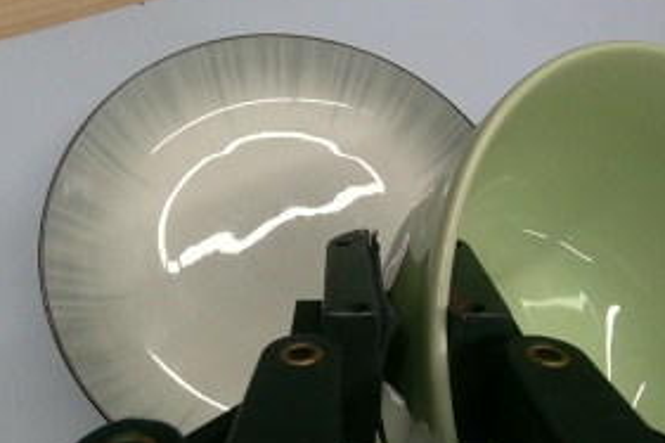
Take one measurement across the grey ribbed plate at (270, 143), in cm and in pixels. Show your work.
Real size ≈ 16.9 cm
Edge pixels: (65, 357), (368, 53)
Size in pixels = √((368 − 65)² + (357 − 53)²) = 429 px
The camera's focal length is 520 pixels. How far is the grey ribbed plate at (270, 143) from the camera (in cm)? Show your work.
Depth = focal length × real size / size in pixels = 520 × 16.9 / 429 = 20.5 cm
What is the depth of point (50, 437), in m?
0.172
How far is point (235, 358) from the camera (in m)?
0.190
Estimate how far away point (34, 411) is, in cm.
17.4
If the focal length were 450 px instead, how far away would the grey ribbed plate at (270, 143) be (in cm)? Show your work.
Depth = focal length × real size / size in pixels = 450 × 16.9 / 429 = 17.7 cm
